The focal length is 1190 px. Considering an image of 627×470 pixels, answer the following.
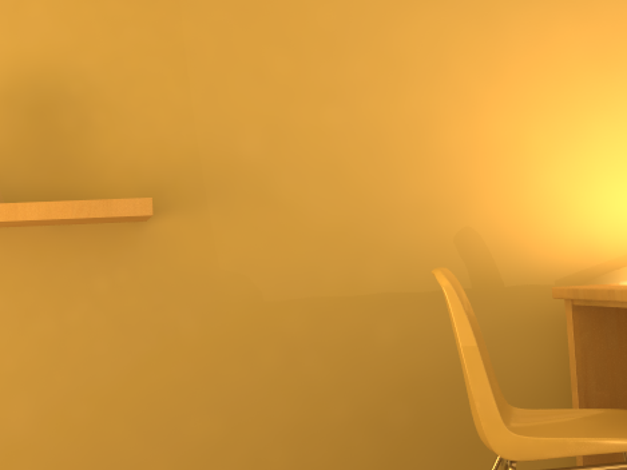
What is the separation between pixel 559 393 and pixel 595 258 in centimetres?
37

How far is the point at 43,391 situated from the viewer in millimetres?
2901

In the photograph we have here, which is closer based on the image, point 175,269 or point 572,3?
point 175,269

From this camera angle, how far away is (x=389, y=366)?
3.06 meters

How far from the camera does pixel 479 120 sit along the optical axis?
10.3 ft

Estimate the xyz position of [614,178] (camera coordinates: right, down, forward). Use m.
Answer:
(0.81, -0.15, 3.20)

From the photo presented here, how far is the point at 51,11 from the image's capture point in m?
2.93

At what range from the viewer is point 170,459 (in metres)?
2.95

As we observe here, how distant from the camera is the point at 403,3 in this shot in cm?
311

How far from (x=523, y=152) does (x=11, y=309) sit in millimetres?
1378

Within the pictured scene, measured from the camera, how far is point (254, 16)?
3.03 meters

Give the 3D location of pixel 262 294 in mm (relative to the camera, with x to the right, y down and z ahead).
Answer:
(-129, 149, 3010)

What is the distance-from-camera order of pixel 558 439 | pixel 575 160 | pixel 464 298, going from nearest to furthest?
1. pixel 558 439
2. pixel 464 298
3. pixel 575 160

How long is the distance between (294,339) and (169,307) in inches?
12.9

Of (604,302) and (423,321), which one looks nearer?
(604,302)

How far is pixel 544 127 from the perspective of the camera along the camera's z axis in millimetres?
3165

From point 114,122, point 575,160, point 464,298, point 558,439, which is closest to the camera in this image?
point 558,439

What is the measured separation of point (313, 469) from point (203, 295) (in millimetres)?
515

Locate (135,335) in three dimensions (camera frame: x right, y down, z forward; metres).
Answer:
(-0.44, 0.25, 2.95)

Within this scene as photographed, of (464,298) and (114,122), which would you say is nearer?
(464,298)

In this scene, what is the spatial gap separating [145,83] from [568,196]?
1.16m

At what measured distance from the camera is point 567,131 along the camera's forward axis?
10.4 ft

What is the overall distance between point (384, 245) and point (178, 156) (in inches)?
22.7
